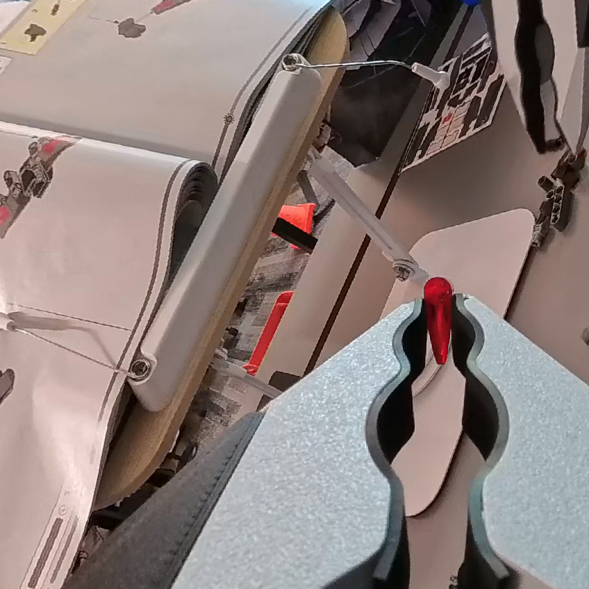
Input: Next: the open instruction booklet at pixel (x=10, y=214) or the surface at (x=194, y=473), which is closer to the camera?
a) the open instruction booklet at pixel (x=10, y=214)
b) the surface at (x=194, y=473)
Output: b
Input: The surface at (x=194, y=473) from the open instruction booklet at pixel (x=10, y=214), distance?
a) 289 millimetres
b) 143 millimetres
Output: a
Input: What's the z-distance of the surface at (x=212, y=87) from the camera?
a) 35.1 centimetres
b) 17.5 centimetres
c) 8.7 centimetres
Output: a
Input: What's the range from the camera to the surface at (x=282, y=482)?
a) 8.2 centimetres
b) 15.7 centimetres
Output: a
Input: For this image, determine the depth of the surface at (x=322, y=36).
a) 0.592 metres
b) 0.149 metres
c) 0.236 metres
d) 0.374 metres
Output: d
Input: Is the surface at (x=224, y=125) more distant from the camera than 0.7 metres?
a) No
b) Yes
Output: a
